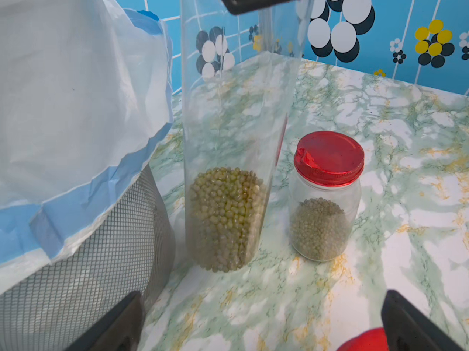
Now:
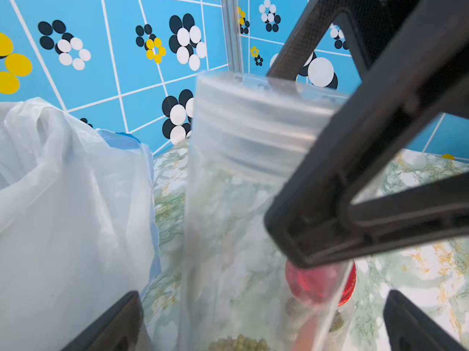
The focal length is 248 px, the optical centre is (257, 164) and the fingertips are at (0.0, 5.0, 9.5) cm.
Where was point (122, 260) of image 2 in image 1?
[141, 120]
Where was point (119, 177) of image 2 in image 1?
[141, 58]
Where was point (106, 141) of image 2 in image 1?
[129, 18]
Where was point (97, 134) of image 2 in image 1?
[120, 7]
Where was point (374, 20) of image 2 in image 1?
out of view
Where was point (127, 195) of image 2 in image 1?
[147, 74]
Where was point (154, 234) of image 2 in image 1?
[169, 110]
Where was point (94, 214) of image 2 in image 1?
[114, 69]
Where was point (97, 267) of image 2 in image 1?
[118, 110]
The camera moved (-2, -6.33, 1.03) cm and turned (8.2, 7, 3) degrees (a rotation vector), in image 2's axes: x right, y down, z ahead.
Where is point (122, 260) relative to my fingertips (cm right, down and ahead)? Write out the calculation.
Same point in image 1: (141, 120)
Lens distortion: small, but non-square pixels can throw off triangulation
Depth by eye ~ 17.3 cm
Right of the camera ~ -9.5 cm
Down from the camera ~ 6.3 cm
Offset = (right, down, depth) - fingertips = (-9.5, 6.3, 17.3) - (0.0, 5.0, 9.5) = (-9.5, 1.3, 7.8) cm
Is that point where the fingertips would close? no
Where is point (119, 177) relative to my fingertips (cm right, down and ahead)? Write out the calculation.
Same point in image 1: (141, 58)
Lens distortion: small, but non-square pixels can throw off triangulation
Depth by eye ~ 20.9 cm
Right of the camera = (x - centre x) * depth / focal length = (119 - 257) * 20.9 / 248 = -11.6 cm
Down from the camera = (y - centre y) * depth / focal length = (177 - 164) * 20.9 / 248 = 1.1 cm
Offset = (right, down, depth) - fingertips = (-11.6, 1.1, 20.9) - (0.0, 5.0, 9.5) = (-11.6, -3.9, 11.4) cm
Is that point where the fingertips would close? no
